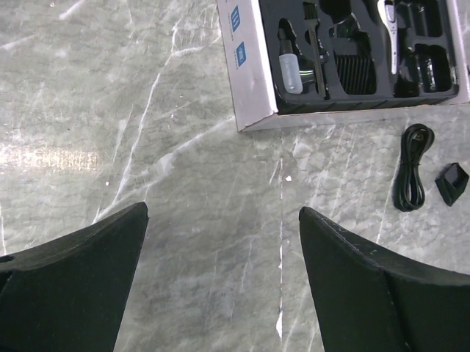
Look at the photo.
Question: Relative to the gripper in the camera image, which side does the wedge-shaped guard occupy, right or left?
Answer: Right.

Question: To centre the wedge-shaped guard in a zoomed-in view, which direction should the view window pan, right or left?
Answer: Right.

